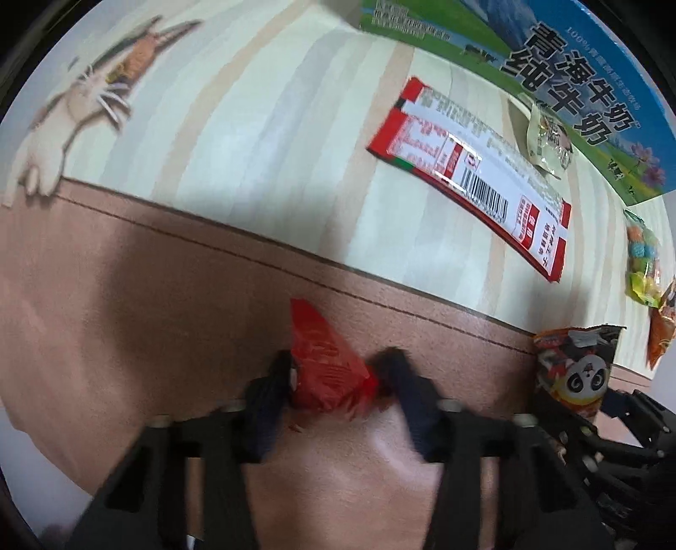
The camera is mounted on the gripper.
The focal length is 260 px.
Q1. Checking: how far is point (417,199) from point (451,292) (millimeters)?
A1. It comes to 52 millimetres.

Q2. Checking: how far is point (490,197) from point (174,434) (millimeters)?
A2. It comes to 185 millimetres.

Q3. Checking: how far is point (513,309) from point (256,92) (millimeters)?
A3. It comes to 204 millimetres.

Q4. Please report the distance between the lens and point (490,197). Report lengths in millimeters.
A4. Looks like 128 millimetres.

